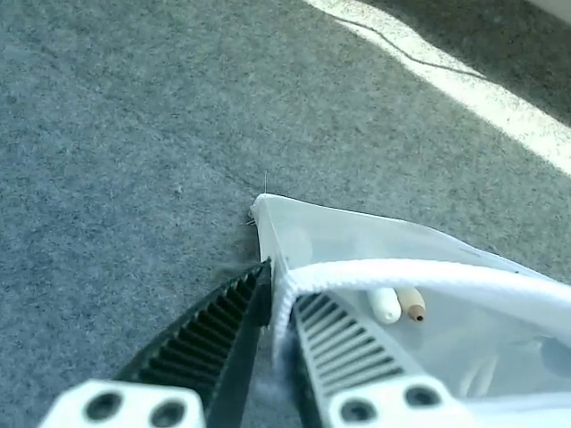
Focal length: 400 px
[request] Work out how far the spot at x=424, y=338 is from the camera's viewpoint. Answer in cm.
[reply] Maybe 27.5 cm.
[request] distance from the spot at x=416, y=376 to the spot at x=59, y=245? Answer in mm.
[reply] About 287 mm.
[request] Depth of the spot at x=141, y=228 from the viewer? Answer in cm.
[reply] I'd say 30.2 cm.
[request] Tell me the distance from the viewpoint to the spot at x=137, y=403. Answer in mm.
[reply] Looks like 72 mm.
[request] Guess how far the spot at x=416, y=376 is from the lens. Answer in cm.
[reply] It's 7.9 cm away.
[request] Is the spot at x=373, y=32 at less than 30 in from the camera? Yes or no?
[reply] yes
